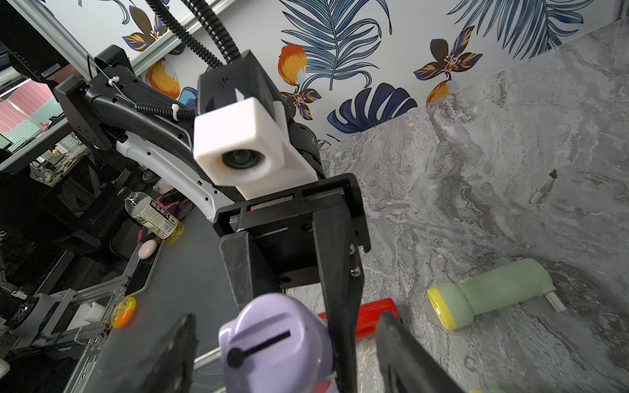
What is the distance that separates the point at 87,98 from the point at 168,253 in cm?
54.1

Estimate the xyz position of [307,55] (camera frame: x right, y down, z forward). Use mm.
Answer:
(-17, -307, 591)

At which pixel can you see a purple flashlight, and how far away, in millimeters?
(276, 354), 97 millimeters

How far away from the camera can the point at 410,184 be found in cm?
50.7

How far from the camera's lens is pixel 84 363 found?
1.920 feet

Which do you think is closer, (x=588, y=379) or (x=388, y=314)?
(x=388, y=314)

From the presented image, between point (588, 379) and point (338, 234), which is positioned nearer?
point (338, 234)

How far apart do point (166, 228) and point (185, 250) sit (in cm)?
8.3

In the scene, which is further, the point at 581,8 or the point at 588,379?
the point at 581,8

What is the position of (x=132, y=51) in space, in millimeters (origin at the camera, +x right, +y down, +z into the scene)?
(-421, -313, 544)

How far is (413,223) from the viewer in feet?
1.499

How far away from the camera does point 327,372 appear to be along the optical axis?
0.110 m

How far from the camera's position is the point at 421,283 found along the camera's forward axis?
39.7 cm

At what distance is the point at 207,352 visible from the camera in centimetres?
47.0

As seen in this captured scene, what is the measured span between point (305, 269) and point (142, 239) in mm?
809

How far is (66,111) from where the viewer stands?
282 millimetres

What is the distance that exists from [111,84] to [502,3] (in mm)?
714

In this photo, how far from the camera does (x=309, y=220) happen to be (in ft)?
0.530
